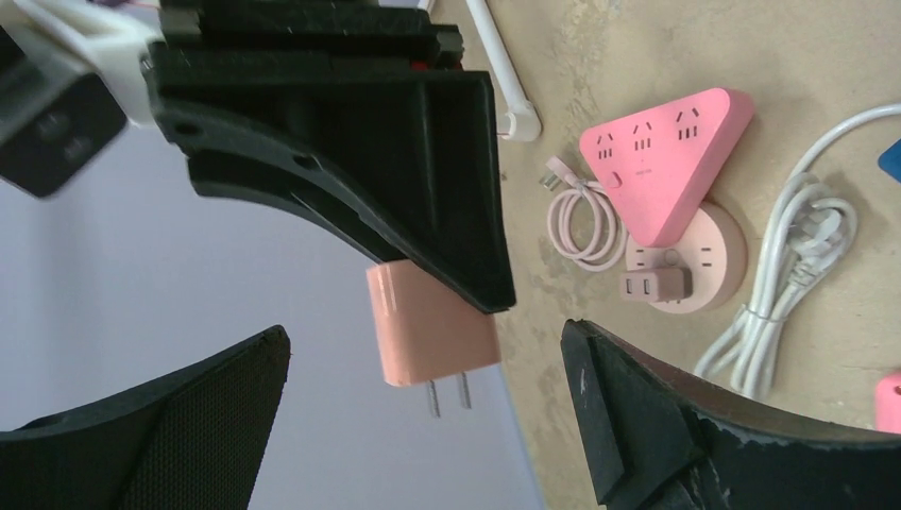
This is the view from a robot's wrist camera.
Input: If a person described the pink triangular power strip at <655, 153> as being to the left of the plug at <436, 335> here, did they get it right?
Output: No
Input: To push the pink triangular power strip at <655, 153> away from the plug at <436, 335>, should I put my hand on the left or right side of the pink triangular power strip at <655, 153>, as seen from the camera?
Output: Left
